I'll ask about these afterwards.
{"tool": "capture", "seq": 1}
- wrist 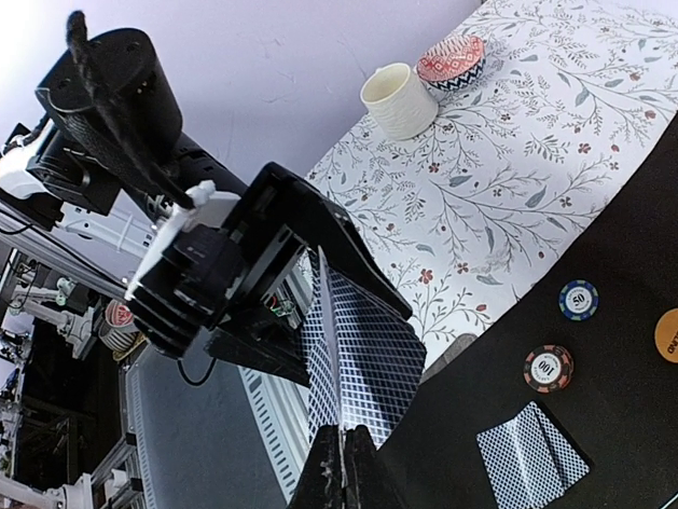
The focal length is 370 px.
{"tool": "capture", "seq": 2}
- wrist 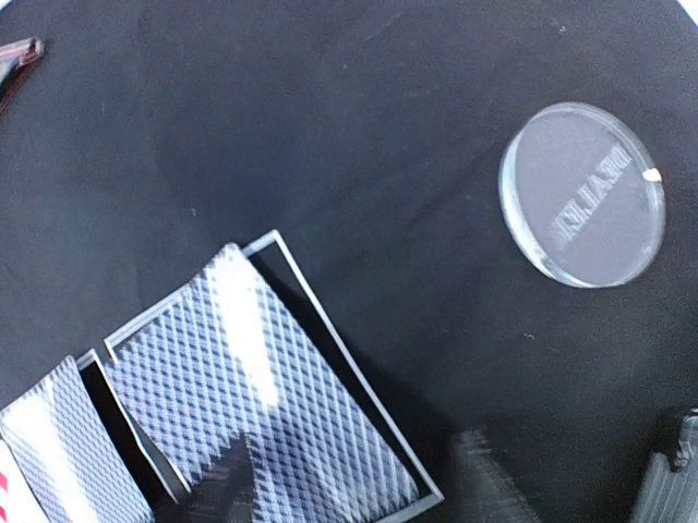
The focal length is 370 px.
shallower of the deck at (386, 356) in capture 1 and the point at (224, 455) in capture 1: deck at (386, 356) in capture 1
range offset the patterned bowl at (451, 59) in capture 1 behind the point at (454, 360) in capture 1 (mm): 147
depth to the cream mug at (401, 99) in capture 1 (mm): 488
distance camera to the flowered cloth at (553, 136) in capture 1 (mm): 388
